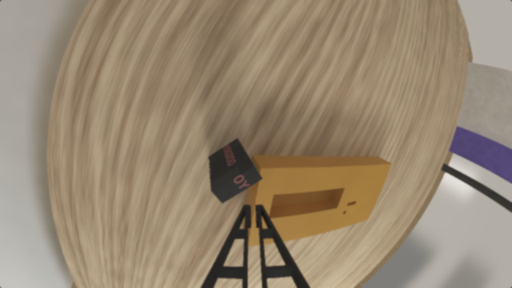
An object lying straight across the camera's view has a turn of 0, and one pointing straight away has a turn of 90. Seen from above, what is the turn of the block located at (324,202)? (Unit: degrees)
8
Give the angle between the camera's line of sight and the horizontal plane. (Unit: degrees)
65
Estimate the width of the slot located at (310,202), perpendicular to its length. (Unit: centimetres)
3.1
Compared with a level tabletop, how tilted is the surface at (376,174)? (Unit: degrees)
0
